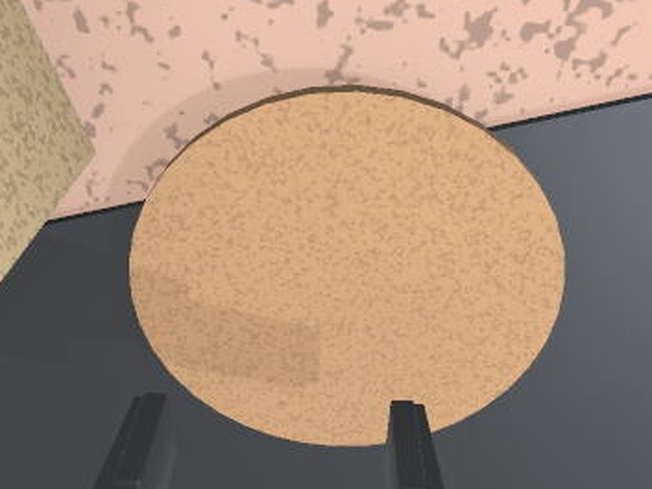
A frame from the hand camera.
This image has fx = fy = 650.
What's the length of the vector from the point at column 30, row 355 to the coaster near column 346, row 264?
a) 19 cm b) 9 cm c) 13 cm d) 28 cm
b)
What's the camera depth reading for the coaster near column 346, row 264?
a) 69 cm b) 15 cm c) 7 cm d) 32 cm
b)
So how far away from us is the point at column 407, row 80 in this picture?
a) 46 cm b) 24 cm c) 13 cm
c)
